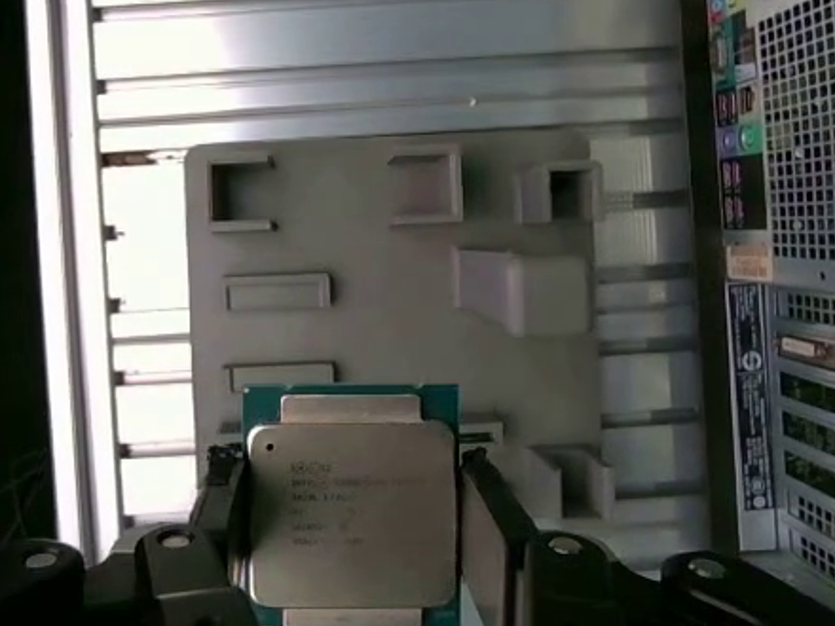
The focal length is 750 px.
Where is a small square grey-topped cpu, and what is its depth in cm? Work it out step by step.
Position in the image: (355, 520)
Opposite edges: (254, 517), (455, 514)
Span in the image = sqrt((455 - 254)**2 + (517 - 514)**2) = 201 px
Real span ~ 4.0 cm
Depth = focal length * real span / span in the image = 750 * 4.0 / 201 = 14.9 cm
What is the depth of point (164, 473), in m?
0.408
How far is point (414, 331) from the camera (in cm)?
40.0
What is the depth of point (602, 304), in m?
0.406
